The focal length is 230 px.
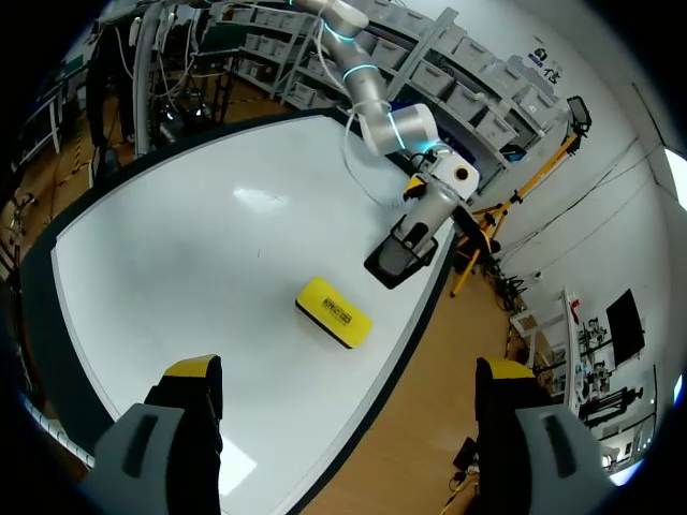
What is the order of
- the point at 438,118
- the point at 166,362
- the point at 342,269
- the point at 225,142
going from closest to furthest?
the point at 166,362, the point at 342,269, the point at 225,142, the point at 438,118

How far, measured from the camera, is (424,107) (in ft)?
1.384

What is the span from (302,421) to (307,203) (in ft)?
1.214

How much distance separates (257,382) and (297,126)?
638 millimetres

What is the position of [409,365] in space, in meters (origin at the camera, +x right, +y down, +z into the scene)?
(0.364, 0.618, 1.231)

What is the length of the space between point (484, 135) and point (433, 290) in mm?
1489

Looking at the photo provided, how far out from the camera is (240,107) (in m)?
1.779

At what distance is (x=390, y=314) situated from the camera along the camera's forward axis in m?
0.376

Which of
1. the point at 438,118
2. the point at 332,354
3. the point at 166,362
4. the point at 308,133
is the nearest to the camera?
the point at 166,362

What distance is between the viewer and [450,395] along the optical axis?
48.16 inches

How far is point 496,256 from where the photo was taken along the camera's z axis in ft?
7.368

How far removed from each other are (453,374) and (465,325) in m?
0.448

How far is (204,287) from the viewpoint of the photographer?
26.4cm

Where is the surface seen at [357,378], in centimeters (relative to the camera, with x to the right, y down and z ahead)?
(1.3, 16.7, 29.7)

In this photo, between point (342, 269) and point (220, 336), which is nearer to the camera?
point (220, 336)

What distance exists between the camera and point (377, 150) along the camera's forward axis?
489 mm

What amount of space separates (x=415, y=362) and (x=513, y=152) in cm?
169.8

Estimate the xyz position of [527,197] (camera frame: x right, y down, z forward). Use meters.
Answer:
(1.791, -0.651, 1.679)

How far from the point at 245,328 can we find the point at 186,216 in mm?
212

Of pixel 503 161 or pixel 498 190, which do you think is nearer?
pixel 503 161

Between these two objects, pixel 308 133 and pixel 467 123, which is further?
pixel 467 123

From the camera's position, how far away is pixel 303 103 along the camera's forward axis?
2.009m

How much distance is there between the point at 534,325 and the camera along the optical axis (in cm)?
225.0
